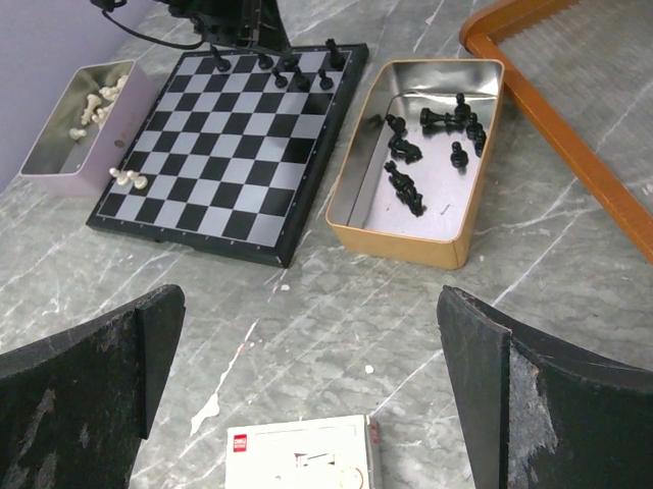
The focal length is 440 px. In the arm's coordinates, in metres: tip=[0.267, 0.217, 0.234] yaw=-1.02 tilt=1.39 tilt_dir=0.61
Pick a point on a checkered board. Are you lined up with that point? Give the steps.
Checkered board: pixel (230, 152)
Going straight down, the gripper lands at: (414, 405)
Error right in the image ≈ -0.180 m
Error up in the image ≈ 0.278 m
Image right, in the arm's axes = (cos(yaw), sin(yaw)) = (cos(-1.02), sin(-1.02)) = (0.523, -0.852)
Image up, in the arm's axes = (-sin(yaw), cos(yaw)) = (0.852, 0.523)
Move = error right · image right + error up · image up = -0.180 · (0.523, -0.852) + 0.278 · (0.852, 0.523) = (0.143, 0.299) m
Target = tip + move = (0.267, 0.217) + (0.143, 0.299) = (0.410, 0.516) m
Length of the move = √(0.143² + 0.299²) = 0.331 m
Lined up (within 0.02 m)? 0.331 ≥ 0.02, so no
